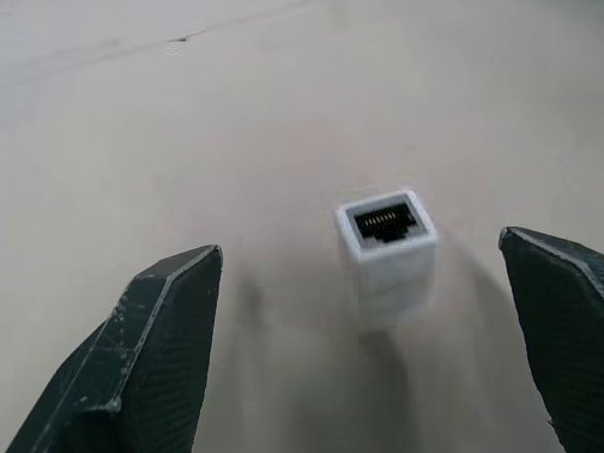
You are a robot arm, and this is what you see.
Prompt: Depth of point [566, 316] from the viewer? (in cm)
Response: About 7.3 cm.

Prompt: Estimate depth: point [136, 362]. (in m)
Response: I'd estimate 0.061 m.

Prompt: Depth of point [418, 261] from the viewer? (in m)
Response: Its depth is about 0.114 m.

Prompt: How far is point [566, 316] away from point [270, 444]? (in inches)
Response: Roughly 2.6 in in a straight line.

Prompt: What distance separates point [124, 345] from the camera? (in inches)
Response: I'd estimate 2.5 in.

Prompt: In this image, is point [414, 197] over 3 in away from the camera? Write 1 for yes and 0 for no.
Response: 1

